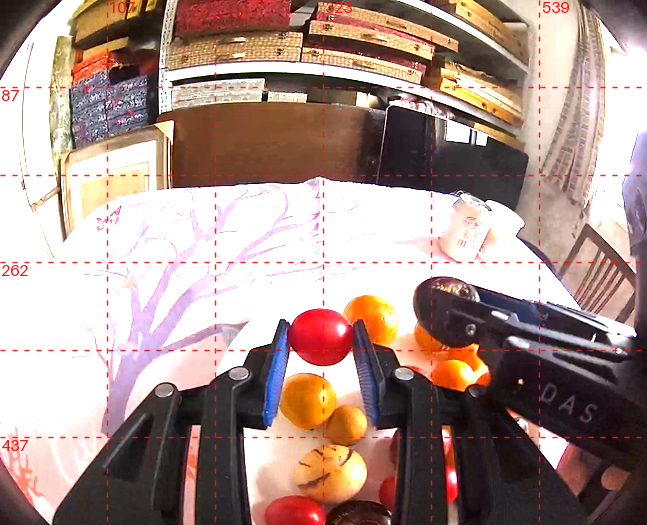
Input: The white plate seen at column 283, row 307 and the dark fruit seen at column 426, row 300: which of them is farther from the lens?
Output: The white plate.
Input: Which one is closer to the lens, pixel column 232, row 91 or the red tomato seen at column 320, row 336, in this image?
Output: The red tomato seen at column 320, row 336.
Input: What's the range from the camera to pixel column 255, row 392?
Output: 2.8 inches.
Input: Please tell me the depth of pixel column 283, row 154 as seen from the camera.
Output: 36.5 inches.
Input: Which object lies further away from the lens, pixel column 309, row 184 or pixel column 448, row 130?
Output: Pixel column 448, row 130.
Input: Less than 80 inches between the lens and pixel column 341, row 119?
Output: Yes.
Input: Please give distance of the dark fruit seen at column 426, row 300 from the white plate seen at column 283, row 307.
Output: 4.4 inches.
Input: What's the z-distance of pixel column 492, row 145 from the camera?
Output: 36.6 inches.
